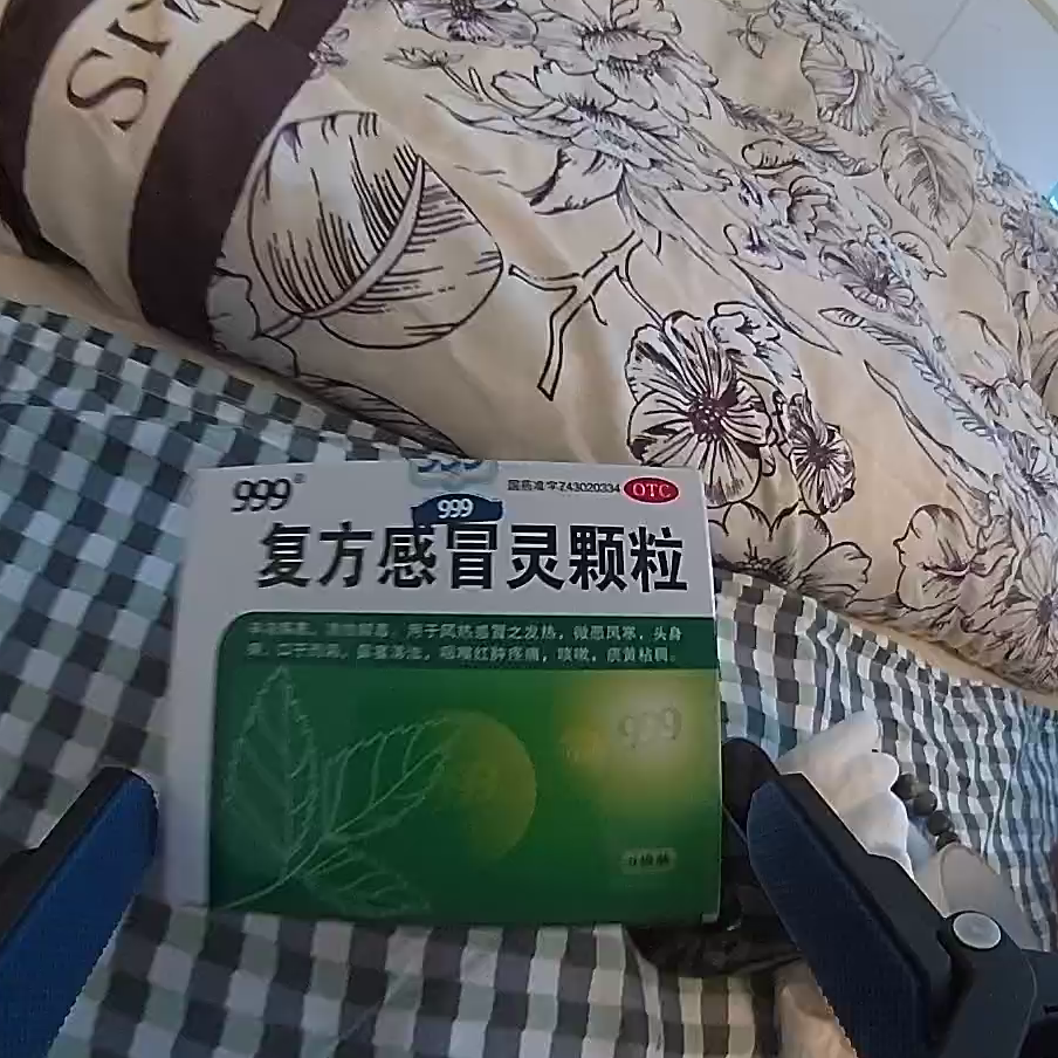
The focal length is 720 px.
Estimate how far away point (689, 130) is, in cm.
37.1
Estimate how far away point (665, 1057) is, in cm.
16.4
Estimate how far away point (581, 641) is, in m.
0.111
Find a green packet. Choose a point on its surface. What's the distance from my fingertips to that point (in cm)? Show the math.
Where the fingertips would meet: at (449, 760), depth ≈ 13.1 cm
Green packet: at (442, 696), depth ≈ 10.9 cm
Forward = object depth - fingertip depth = 10.9 - 13.1 = -2.2 cm
Right of the fingertips ≈ -0.1 cm
Down from the fingertips ≈ -1.6 cm
Distance = √(forward² + right² + down²) = √((-2.2)² + (-0.1)² + (-1.6)²) = 2.7 cm
